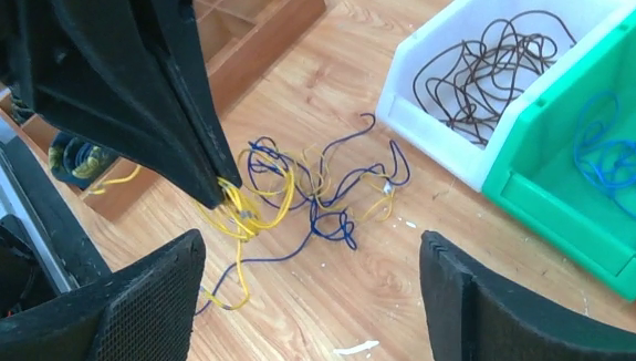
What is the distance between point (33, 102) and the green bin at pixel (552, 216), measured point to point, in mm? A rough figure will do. 299
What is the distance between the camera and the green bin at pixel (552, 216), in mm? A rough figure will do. 313
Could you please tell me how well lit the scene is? The scene is brightly and fairly evenly lit.
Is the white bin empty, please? No, there is brown cable inside the white bin.
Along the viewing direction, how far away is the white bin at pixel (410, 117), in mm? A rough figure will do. 395
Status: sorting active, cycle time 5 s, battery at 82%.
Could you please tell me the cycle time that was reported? 5 s
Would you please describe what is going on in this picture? A dark gripper is holding a tangle of yellow cable above a wooden-looking surface, with dark blue and yellow cables lying nearby. A white bin with brown cable and a green bin with blue cable stand on the right. Brown compartments can be seen at the upper left.
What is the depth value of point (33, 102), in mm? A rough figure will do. 173
